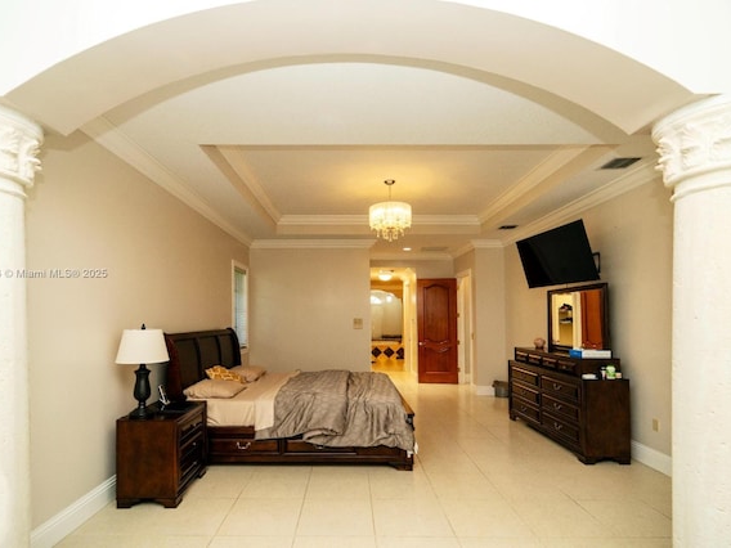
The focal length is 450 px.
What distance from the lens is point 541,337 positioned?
20.4 feet

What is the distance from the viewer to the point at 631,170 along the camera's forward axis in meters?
4.13

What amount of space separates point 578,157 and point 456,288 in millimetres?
5320

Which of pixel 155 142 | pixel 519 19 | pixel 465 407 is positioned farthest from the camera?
pixel 465 407

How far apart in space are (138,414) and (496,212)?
16.0 ft

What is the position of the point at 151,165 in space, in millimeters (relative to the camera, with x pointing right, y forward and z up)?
(-1760, 3656, 892)

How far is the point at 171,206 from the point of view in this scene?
13.9ft

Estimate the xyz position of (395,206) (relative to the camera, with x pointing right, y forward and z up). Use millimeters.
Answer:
(310, 4678, 699)

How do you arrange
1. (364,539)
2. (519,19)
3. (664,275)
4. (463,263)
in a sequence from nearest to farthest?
(519,19) < (364,539) < (664,275) < (463,263)

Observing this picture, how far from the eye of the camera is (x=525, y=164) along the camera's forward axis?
4.50 metres

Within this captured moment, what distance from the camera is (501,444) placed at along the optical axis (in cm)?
475

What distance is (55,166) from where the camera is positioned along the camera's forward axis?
2.66 metres

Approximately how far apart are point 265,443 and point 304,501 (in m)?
0.82

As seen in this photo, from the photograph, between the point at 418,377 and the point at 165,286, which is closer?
the point at 165,286

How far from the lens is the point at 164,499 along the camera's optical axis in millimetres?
3080

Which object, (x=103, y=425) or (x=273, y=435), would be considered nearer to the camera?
(x=103, y=425)

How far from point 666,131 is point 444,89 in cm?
114

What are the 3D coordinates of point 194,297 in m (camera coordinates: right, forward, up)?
(-1.85, 4.85, -0.26)

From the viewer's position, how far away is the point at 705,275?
1.75 meters

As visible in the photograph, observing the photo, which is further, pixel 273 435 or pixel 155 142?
pixel 273 435

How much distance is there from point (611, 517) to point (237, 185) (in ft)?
13.5

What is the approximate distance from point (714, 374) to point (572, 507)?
192cm

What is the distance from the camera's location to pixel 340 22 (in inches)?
70.6
